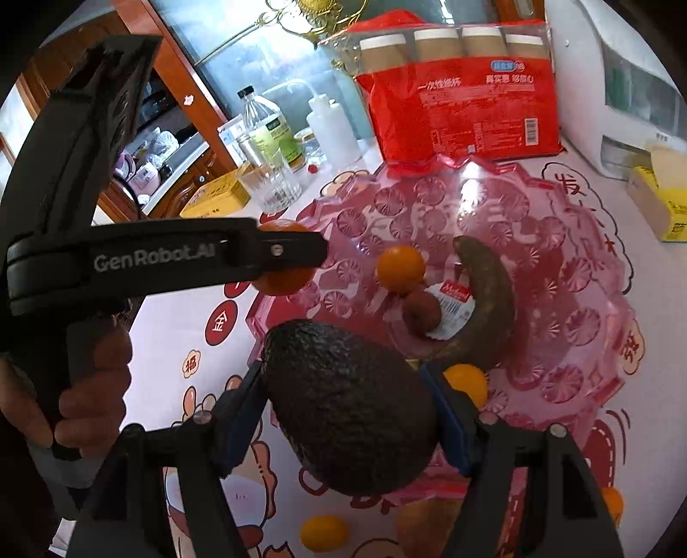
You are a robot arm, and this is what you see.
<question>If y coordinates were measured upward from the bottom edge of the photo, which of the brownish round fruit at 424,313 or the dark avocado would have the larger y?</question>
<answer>the brownish round fruit</answer>
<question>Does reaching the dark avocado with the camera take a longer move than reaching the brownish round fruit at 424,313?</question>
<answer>no</answer>
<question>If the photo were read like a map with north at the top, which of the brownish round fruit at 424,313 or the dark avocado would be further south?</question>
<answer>the dark avocado</answer>
